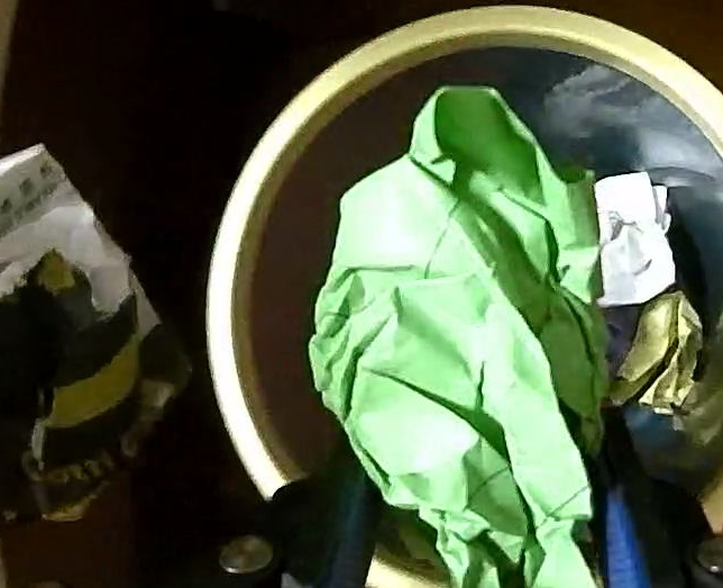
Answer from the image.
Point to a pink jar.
I don't see the pink jar anywhere in the frame.
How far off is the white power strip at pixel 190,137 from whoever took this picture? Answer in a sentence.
There isn't a white power strip in this view.
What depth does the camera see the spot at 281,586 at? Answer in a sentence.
The camera is separated from the spot at 281,586 by 8.5 centimetres.
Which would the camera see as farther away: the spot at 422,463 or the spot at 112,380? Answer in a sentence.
Comparing the spot at 112,380 and the spot at 422,463, the more distant object is the spot at 112,380.
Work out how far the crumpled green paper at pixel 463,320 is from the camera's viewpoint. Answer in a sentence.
Judging by eye, the crumpled green paper at pixel 463,320 is 10.7 centimetres from the camera.
